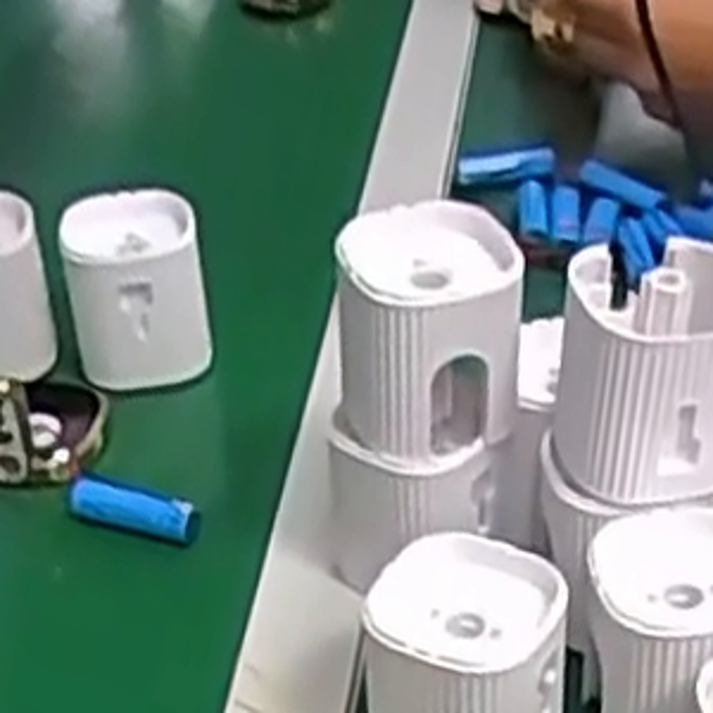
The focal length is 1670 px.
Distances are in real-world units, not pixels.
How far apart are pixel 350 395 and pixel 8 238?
0.23 meters

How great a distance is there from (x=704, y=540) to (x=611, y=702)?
0.06 meters

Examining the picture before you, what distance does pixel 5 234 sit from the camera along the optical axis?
72.5 cm

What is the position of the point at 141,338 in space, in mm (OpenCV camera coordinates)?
(-90, -7, 709)

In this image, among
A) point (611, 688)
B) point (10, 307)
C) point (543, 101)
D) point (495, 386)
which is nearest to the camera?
point (611, 688)

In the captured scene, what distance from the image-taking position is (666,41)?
2.532ft

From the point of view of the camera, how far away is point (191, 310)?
713 millimetres

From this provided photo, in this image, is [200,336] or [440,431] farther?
[200,336]

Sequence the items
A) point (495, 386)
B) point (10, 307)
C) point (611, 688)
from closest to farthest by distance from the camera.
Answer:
1. point (611, 688)
2. point (495, 386)
3. point (10, 307)

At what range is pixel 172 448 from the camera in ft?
2.35

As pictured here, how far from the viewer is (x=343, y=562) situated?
597mm

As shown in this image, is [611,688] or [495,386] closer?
[611,688]

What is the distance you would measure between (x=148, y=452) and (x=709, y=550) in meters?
0.29

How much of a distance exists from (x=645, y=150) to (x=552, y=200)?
116 millimetres

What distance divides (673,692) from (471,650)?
0.198 ft

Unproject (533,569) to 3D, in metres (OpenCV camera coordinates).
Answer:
(0.054, 0.064, 0.501)

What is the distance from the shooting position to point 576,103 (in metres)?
0.98

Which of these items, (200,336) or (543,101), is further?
(543,101)

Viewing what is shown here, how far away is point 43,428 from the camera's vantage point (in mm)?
678

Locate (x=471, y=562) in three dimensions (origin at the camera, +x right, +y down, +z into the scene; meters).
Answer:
(0.035, 0.062, 0.504)

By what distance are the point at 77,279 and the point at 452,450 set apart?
0.21m

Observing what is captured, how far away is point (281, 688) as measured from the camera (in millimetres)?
547

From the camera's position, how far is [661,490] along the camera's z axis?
51.6cm
